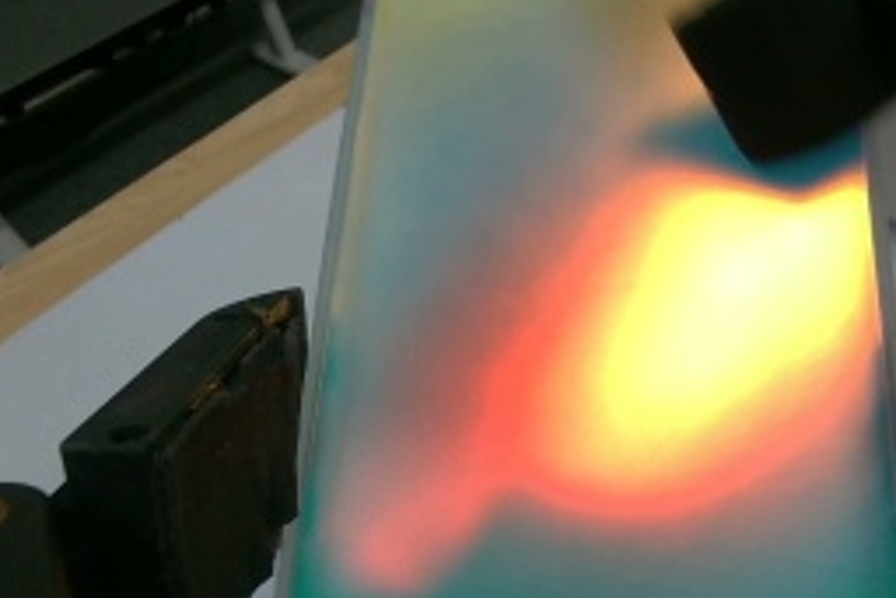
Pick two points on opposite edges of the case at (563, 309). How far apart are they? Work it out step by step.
Actual size ≈ 7.5 cm
Endpoints: (320, 309), (883, 309)
Size in the image = 883 − 320 = 563 px
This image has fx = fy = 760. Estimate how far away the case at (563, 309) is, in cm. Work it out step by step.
Depth = focal length × actual size ÷ size in the image = 760 × 7.5 ÷ 563 = 10.1 cm
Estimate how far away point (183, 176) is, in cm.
48.2
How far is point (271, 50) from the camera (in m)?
1.817
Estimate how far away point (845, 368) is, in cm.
9.7
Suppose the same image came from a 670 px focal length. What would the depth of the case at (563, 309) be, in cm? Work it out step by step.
Depth = focal length × actual size ÷ size in the image = 670 × 7.5 ÷ 563 = 8.9 cm
